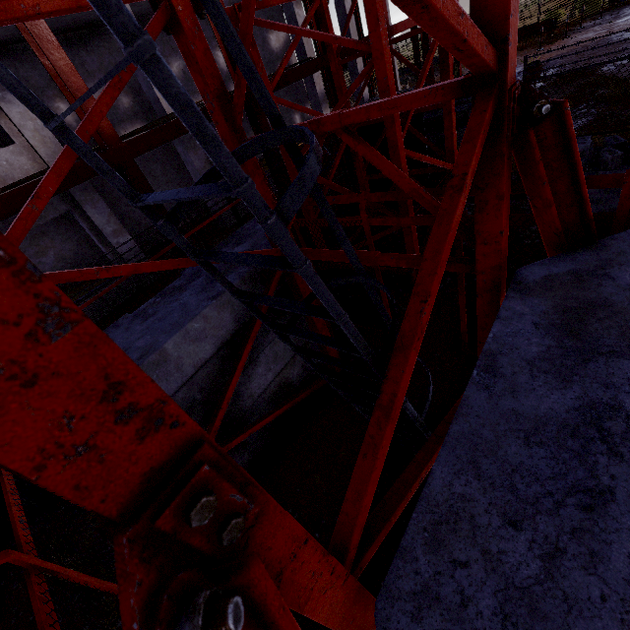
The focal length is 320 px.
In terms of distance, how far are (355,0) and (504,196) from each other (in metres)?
6.48

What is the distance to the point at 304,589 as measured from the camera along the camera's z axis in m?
0.97

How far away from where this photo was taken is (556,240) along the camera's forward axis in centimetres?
233

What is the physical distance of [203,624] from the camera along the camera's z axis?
48 cm

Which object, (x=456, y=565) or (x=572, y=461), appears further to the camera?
(x=572, y=461)

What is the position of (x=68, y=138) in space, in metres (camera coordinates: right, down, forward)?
(-0.81, -0.58, 1.04)

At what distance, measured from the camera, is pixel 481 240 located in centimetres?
229

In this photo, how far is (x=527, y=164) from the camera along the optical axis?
203 cm

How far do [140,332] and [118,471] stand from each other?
3.47 m

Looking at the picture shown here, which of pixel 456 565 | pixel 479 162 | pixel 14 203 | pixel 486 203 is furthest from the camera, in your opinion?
pixel 14 203

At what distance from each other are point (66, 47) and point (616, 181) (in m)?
16.7

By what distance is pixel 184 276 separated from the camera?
14.3 ft

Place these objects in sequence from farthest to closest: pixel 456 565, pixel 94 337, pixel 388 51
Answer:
pixel 388 51 > pixel 456 565 > pixel 94 337

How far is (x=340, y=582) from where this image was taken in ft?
3.78

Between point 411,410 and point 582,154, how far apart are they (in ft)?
20.2

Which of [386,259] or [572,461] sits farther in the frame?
[386,259]

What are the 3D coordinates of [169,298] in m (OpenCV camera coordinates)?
(-1.82, -0.20, 3.94)

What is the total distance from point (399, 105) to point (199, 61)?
6.03ft

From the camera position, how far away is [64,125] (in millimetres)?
1028

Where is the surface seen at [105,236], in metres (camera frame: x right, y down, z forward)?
(-6.47, -2.42, 9.75)

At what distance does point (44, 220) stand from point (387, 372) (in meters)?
11.0

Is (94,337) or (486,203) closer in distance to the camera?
(94,337)

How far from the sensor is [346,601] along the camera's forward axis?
123 centimetres
